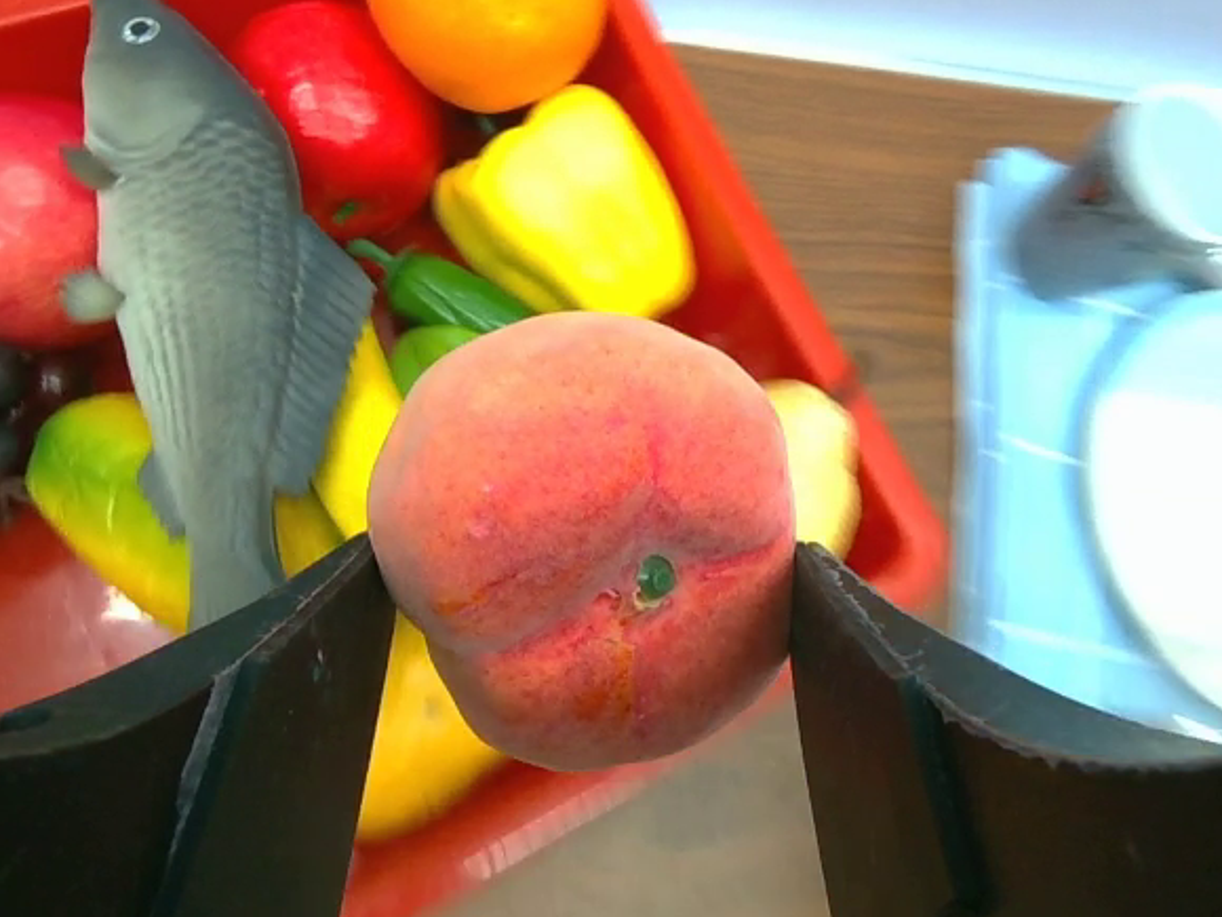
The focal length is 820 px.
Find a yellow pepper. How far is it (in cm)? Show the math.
Location: (561, 197)
Endpoints: (499, 284), (659, 167)
Size in the image = sqrt((659 - 499)**2 + (284 - 167)**2) = 198 px
True size ~ 7.0 cm
Distance = focal length * true size / size in the image = 820 * 7.0 / 198 = 29.0 cm
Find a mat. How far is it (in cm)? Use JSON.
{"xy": [1025, 481], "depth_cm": 36.0}
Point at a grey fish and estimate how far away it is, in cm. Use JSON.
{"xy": [213, 302], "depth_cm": 21.7}
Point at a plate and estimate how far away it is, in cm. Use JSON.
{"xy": [1204, 502], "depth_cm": 37.2}
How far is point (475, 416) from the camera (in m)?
0.12
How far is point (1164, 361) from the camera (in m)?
0.39
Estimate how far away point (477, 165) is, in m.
0.27
